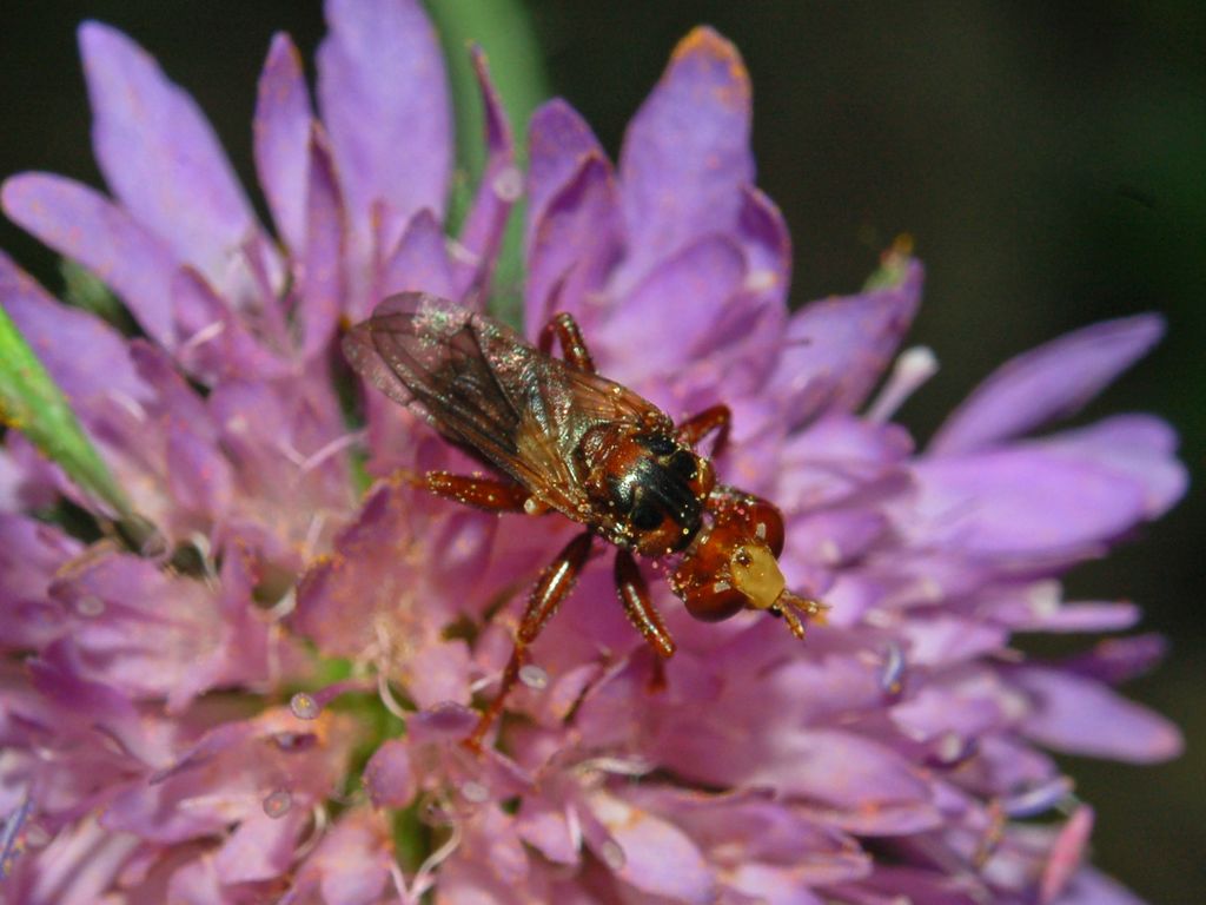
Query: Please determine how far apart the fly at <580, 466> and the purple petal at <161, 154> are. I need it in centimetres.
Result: 1.2 centimetres
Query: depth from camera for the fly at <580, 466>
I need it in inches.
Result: 1.9 inches
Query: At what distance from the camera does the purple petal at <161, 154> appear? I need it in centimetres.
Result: 5.2 centimetres
